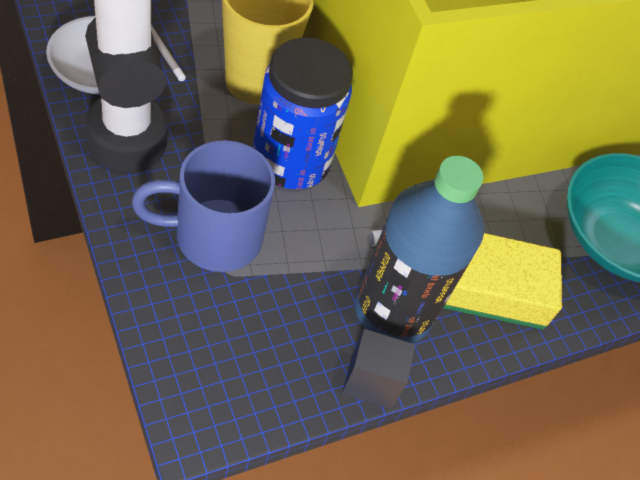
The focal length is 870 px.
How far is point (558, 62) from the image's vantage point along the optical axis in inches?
27.45

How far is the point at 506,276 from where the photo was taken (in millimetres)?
723

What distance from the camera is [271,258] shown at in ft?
2.428

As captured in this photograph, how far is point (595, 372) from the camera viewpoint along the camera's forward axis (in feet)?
5.825

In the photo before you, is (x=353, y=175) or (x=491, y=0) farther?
(x=491, y=0)

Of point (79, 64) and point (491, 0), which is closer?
point (79, 64)

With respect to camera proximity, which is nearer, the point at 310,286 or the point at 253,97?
the point at 310,286

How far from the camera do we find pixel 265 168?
69.5 centimetres

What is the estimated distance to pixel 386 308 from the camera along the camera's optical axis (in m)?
0.676

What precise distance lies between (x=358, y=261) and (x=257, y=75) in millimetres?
196

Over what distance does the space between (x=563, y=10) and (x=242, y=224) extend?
0.289 m

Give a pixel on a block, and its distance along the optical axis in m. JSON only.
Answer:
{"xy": [378, 369], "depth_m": 0.644}

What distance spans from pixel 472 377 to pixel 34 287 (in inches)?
46.14

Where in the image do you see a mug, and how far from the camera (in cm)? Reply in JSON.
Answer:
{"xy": [222, 190], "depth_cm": 74.8}

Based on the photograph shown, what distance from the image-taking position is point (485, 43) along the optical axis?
2.117ft

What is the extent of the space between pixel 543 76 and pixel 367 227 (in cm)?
19.8

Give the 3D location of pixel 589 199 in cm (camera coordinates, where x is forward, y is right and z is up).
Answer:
(82.3, 25.6, 3.8)

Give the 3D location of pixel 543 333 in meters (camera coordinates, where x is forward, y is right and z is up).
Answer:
(0.745, 0.192, -0.080)

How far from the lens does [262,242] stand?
2.417 feet
